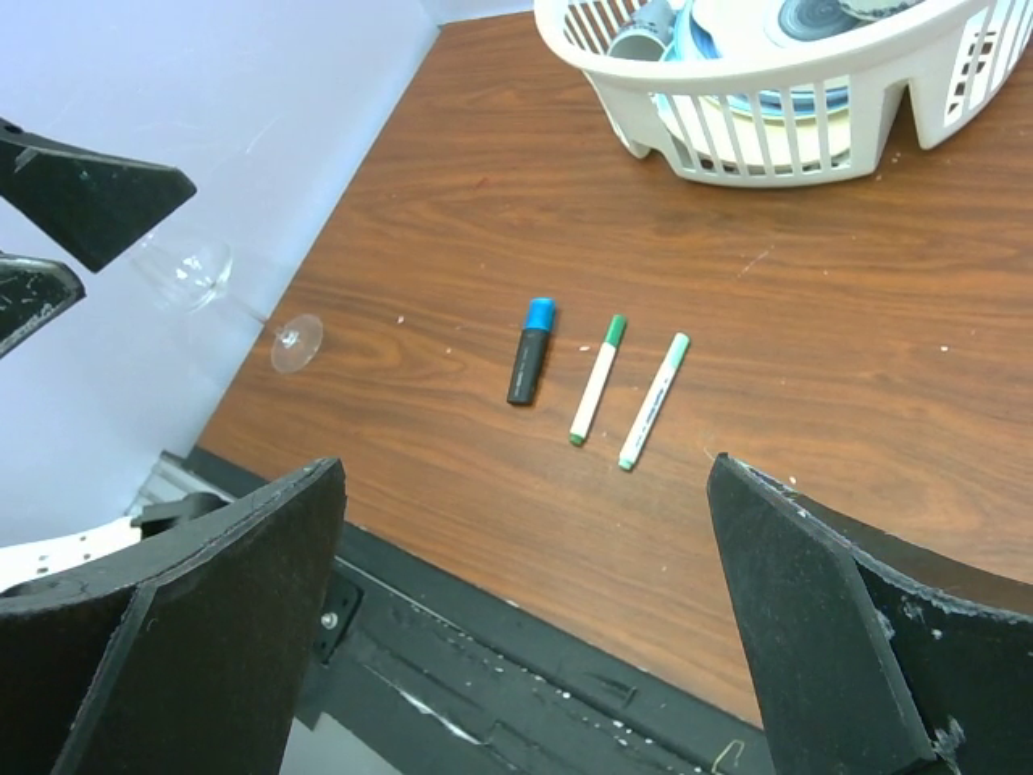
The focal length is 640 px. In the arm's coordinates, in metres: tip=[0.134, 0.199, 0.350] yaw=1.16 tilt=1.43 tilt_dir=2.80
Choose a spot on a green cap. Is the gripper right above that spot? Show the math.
Green cap: at (615, 331)
Going straight down, the gripper lands at: (754, 664)
Gap right in the image ≈ -0.068 m
Gap up in the image ≈ 0.276 m
Image right, in the arm's axes = (cos(yaw), sin(yaw)) = (cos(1.16), sin(1.16)) = (0.399, 0.917)
Image up, in the arm's axes = (-sin(yaw), cos(yaw)) = (-0.917, 0.399)
Move = gap right × image right + gap up × image up = -0.068 × (0.399, 0.917) + 0.276 × (-0.917, 0.399) = (-0.280, 0.048) m
Target = tip + move = (0.134, 0.199) + (-0.280, 0.048) = (-0.146, 0.247) m
Distance to move = √((-0.280)² + 0.048²) = 0.284 m
Lined up (within 0.02 m)? 0.284 ≥ 0.02, so no
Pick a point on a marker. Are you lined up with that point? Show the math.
Marker: at (662, 383)
Going straight down, the gripper lands at: (754, 664)
Gap right in the image ≈ -0.034 m
Gap up in the image ≈ 0.216 m
Image right, in the arm's axes = (cos(yaw), sin(yaw)) = (cos(1.16), sin(1.16)) = (0.399, 0.917)
Image up, in the arm's axes = (-sin(yaw), cos(yaw)) = (-0.917, 0.399)
Move = gap right × image right + gap up × image up = -0.034 × (0.399, 0.917) + 0.216 × (-0.917, 0.399) = (-0.212, 0.055) m
Target = tip + move = (0.134, 0.199) + (-0.212, 0.055) = (-0.078, 0.254) m
Distance to move = √((-0.212)² + 0.055²) = 0.219 m
Lined up (within 0.02 m)? 0.219 ≥ 0.02, so no
